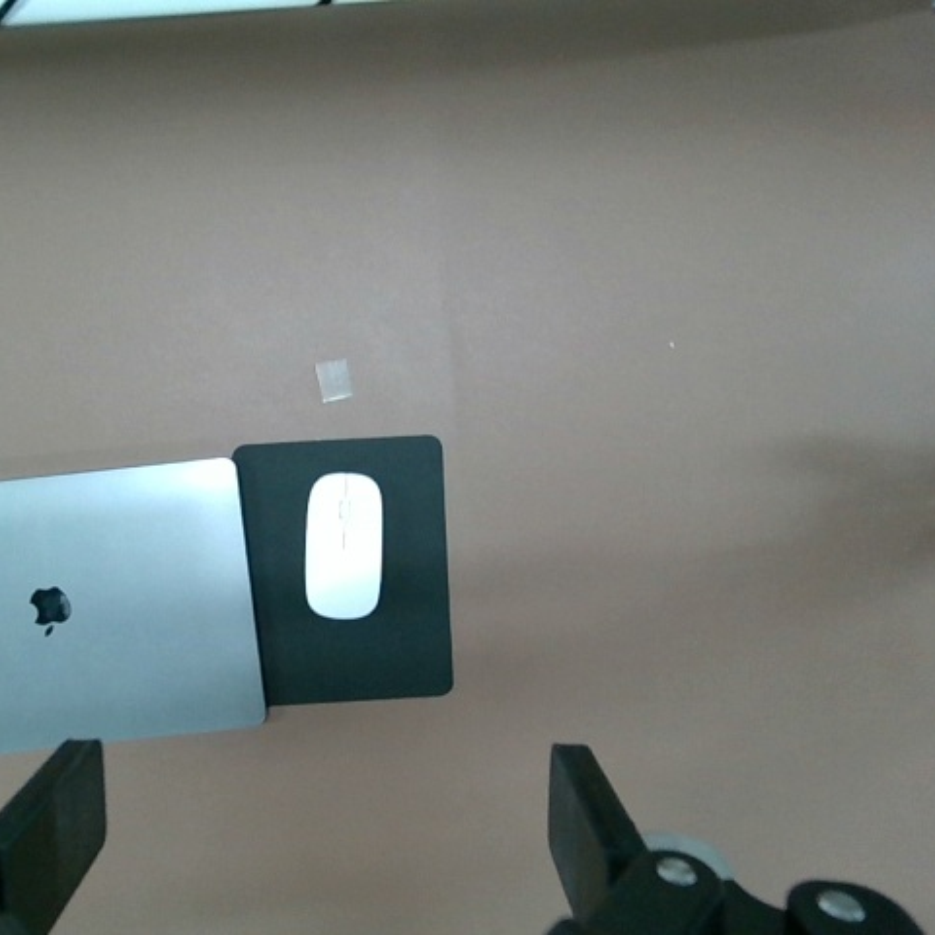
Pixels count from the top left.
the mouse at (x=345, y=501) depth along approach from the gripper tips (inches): 16.6
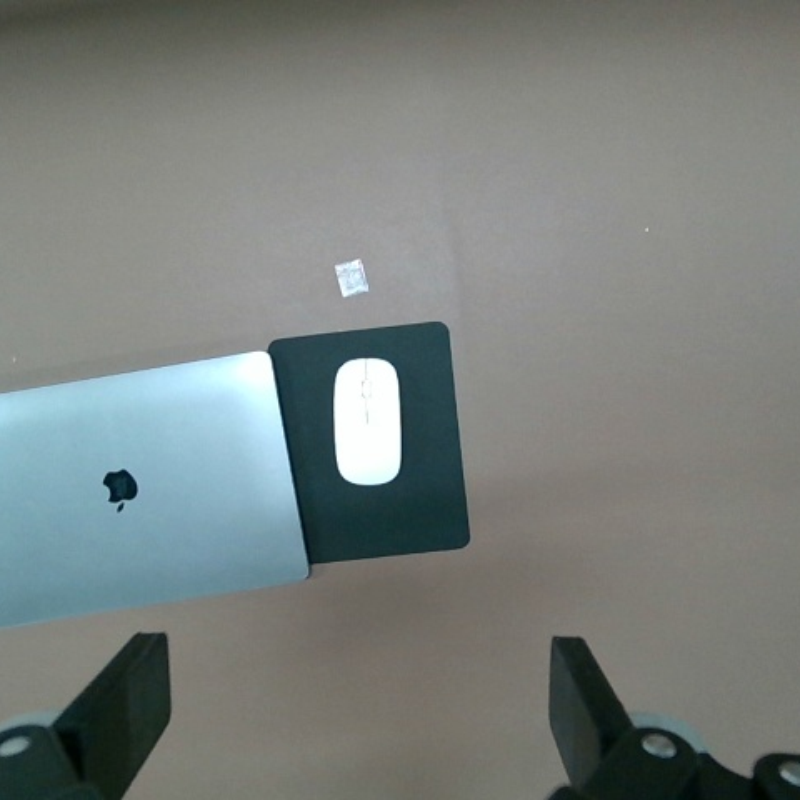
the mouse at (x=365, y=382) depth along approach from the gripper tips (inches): 16.5
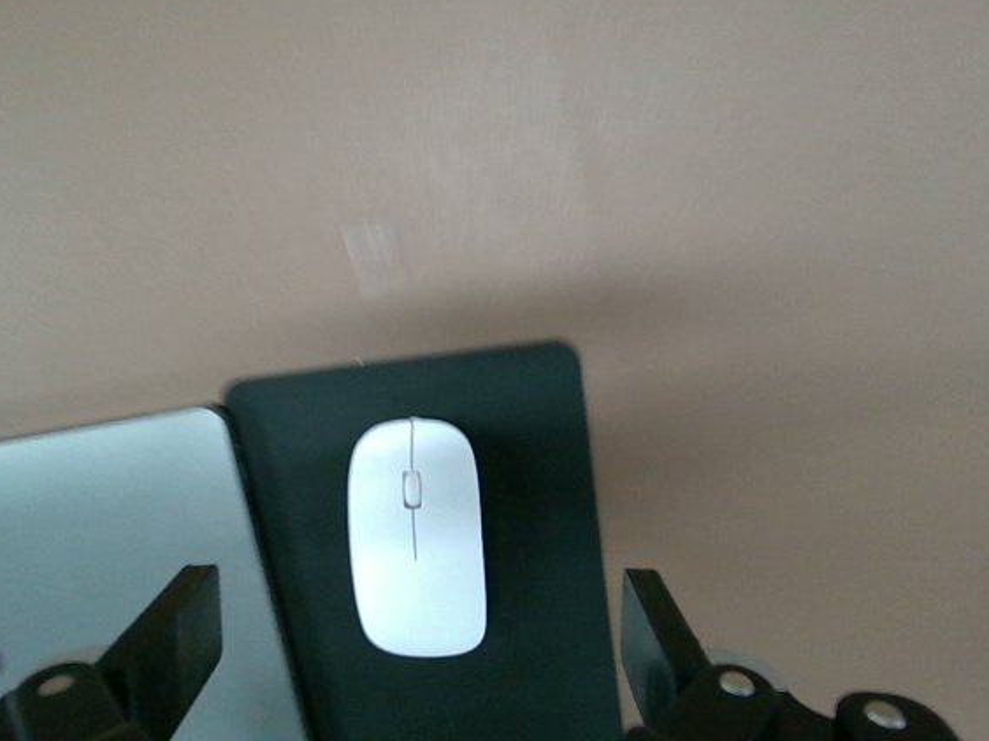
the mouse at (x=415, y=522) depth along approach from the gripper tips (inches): 5.2
